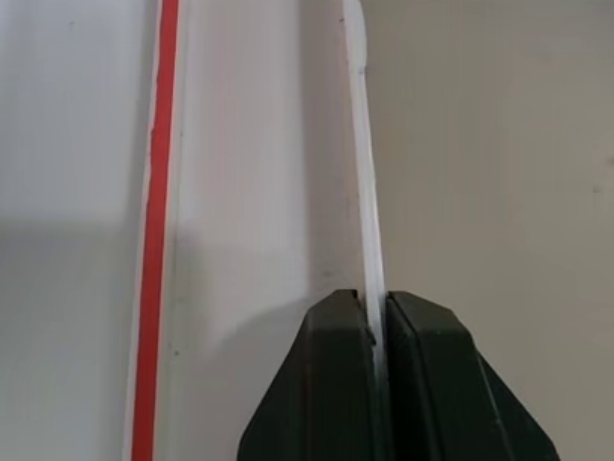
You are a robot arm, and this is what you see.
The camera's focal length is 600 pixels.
Question: Is pixel (x=274, y=187) less than 84 mm away from where the picture was taken? True or false?
Answer: false

Question: Is pixel (x=536, y=128) less than 200 mm away from where the picture was taken? True or false?
Answer: true

Question: Is pixel (x=309, y=210) less than 200 mm away from where the picture was taken? True or false?
Answer: true

Question: Is pixel (x=185, y=180) less than 80 mm away from where the picture was taken? True or false?
Answer: false

